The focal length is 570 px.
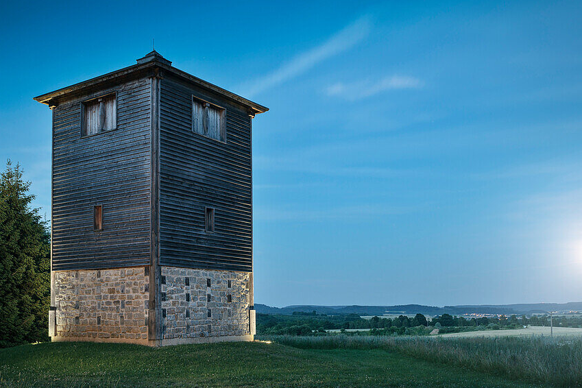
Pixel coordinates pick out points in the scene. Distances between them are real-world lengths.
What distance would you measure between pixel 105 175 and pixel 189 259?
200 inches

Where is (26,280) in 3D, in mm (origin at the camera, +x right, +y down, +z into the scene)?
(-13376, 4387, 29037)

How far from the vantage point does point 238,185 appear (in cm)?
2655

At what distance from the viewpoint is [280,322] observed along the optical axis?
71.4 m

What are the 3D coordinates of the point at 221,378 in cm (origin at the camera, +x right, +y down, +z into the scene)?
(-190, 502, 1553)

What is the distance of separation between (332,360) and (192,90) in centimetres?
1264

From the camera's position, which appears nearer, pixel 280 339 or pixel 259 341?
pixel 259 341

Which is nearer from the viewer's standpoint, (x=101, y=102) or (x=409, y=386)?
(x=409, y=386)

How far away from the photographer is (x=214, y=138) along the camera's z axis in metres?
25.4

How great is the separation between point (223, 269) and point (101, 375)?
30.3 feet

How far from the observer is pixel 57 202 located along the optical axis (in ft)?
84.7

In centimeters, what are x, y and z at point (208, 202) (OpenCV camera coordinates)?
(-358, 37, 2471)

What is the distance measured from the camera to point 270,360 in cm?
1948

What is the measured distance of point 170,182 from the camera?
2297cm

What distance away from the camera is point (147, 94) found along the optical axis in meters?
23.1

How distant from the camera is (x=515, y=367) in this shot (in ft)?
53.1

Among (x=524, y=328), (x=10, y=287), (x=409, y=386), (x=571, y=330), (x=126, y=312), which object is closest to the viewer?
(x=409, y=386)

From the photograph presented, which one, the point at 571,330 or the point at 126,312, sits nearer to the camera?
the point at 126,312

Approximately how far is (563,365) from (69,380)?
43.0 ft

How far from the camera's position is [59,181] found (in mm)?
25829

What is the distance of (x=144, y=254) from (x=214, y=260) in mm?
3438

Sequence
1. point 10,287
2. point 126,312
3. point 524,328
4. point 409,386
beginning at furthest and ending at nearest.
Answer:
point 524,328 → point 10,287 → point 126,312 → point 409,386

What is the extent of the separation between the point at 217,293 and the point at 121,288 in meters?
4.02
